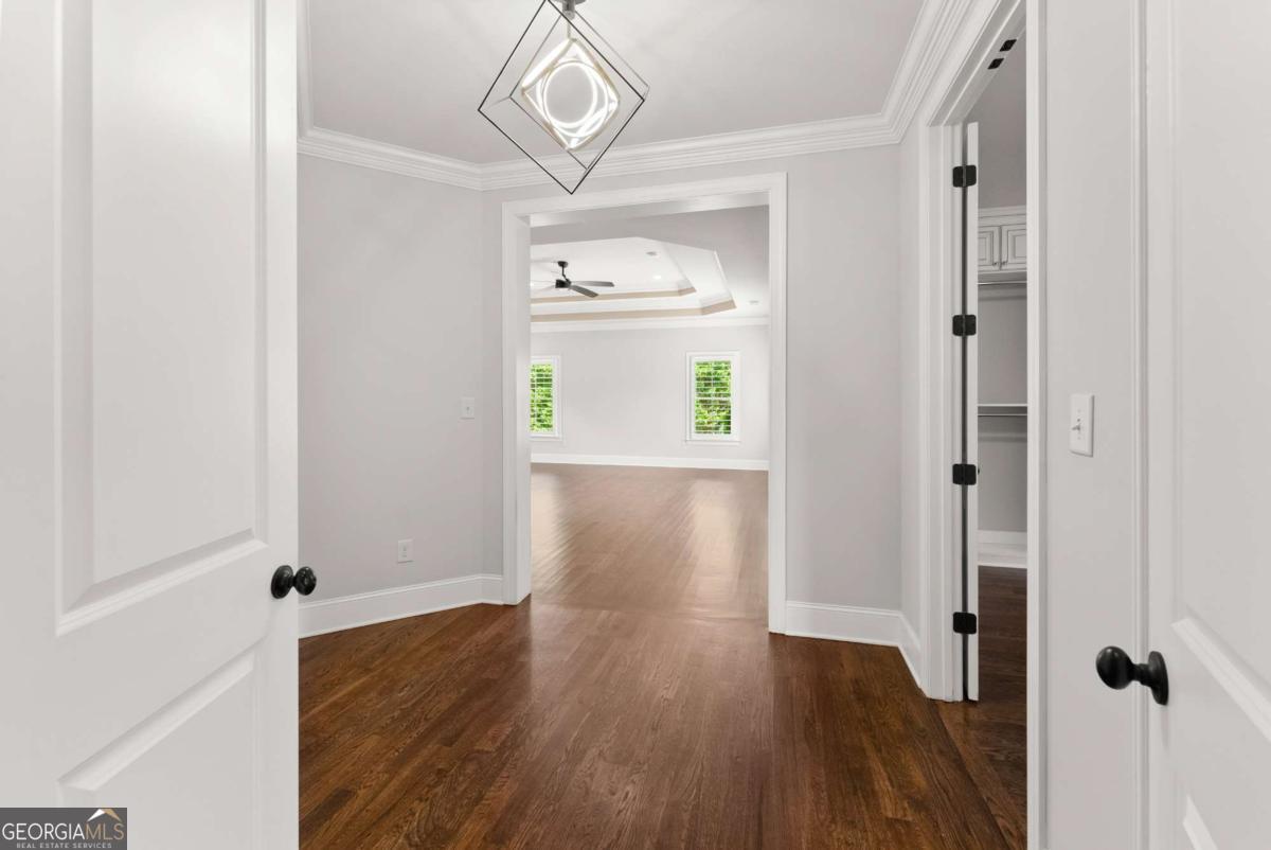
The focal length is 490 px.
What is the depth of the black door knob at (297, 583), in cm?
98.0
